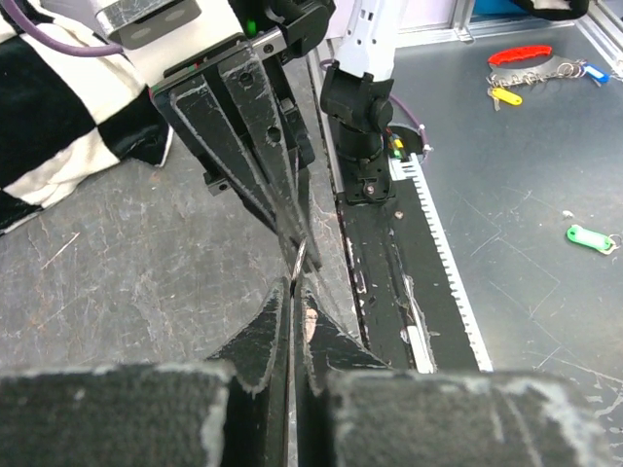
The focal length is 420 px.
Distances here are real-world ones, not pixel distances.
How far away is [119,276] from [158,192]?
5.69 inches

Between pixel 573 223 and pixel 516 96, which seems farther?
pixel 516 96

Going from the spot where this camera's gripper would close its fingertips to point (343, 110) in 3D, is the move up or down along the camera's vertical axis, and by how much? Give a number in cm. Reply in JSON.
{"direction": "up", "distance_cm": 17.3}

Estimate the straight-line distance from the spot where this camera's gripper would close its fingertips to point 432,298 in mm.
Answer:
392

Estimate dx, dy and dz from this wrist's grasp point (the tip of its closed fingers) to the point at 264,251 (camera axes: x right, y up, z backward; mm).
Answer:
(-56, -5, -407)

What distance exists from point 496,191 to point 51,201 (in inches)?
25.45

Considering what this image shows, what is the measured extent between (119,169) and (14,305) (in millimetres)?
244

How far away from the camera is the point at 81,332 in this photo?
50.2cm

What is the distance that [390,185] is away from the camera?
599 mm

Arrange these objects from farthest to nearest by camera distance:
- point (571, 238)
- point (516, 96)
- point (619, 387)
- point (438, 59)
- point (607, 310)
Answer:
point (438, 59) → point (516, 96) → point (571, 238) → point (607, 310) → point (619, 387)

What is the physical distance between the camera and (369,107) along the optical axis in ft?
1.707

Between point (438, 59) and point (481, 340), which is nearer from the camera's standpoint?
point (481, 340)

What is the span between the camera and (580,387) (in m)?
0.444

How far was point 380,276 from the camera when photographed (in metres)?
0.528

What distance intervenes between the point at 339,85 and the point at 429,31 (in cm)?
40.2

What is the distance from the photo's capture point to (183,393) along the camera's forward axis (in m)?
0.032

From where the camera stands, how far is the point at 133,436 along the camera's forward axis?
30 mm

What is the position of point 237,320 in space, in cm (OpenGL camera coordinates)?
(-9.0, -10.5, -50.4)

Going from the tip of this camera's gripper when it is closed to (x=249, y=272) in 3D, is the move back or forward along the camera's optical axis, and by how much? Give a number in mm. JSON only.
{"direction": "forward", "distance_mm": 390}

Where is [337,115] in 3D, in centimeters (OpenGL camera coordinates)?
(3.3, 15.2, -54.2)

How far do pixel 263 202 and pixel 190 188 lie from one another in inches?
16.50

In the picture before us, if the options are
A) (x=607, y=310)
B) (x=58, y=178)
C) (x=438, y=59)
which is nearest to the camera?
(x=607, y=310)

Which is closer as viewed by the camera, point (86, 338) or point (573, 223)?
point (86, 338)

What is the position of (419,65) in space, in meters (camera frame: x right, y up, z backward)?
(0.192, 0.301, -0.758)

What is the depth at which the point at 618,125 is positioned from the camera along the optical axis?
0.651 m

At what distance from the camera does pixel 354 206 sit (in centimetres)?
59.0

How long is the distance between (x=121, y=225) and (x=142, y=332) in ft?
0.570
